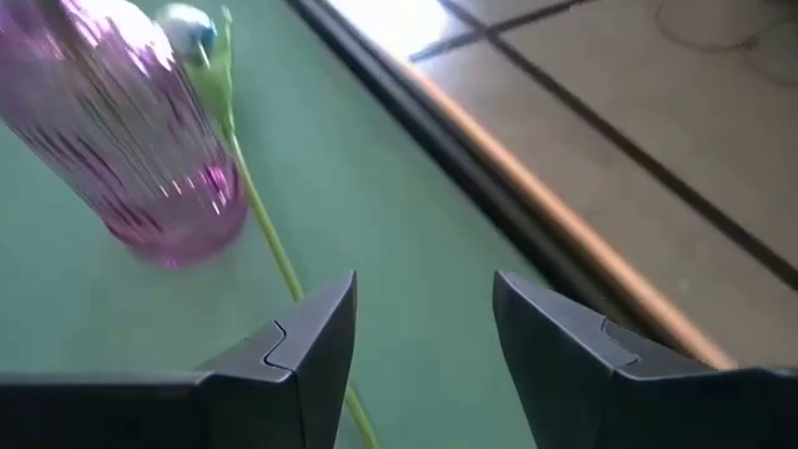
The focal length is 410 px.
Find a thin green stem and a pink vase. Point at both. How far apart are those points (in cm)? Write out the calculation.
Thin green stem: pixel (273, 242), depth ~ 20.5 cm
Pink vase: pixel (156, 164), depth ~ 15.3 cm
Offset in the image plane ~ 4.4 cm
Depth offset = 20.5 - 15.3 = 5.2 cm
Straight-line distance = sqrt(offset in the image plane**2 + depth offset**2) = sqrt(4.4**2 + 5.2**2) = 6.8 cm
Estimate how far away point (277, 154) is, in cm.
23.9
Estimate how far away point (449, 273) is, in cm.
19.6
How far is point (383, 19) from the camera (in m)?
1.844
